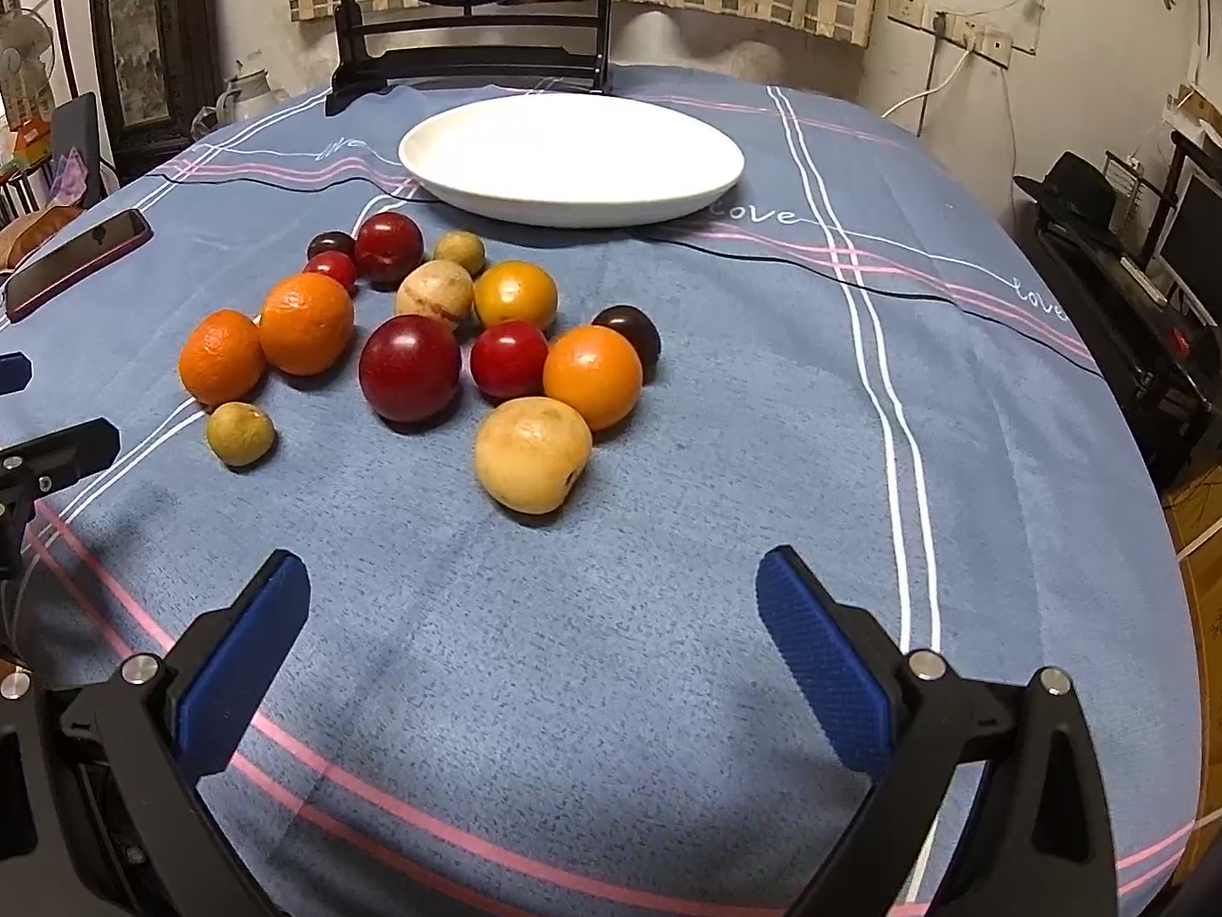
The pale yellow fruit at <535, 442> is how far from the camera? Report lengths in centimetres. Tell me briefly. About 16.6 centimetres from the camera.
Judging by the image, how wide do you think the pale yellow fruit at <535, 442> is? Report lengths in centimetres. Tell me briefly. Around 3.5 centimetres, I'd say.
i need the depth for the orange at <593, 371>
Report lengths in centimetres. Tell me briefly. Somewhere near 18.8 centimetres.
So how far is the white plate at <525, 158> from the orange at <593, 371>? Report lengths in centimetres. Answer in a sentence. I get 28.2 centimetres.
